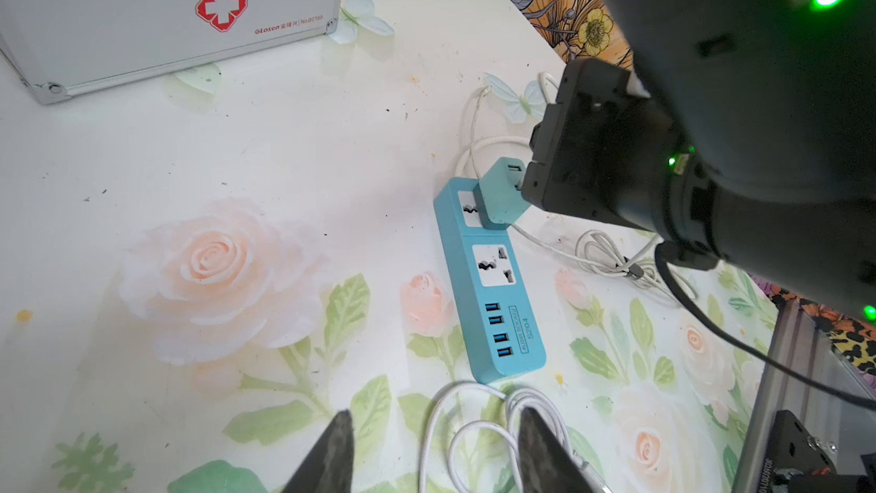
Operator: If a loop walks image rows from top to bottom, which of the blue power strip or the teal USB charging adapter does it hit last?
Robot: The blue power strip
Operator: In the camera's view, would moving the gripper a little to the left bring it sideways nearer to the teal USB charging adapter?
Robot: No
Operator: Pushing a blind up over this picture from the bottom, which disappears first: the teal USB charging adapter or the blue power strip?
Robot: The blue power strip
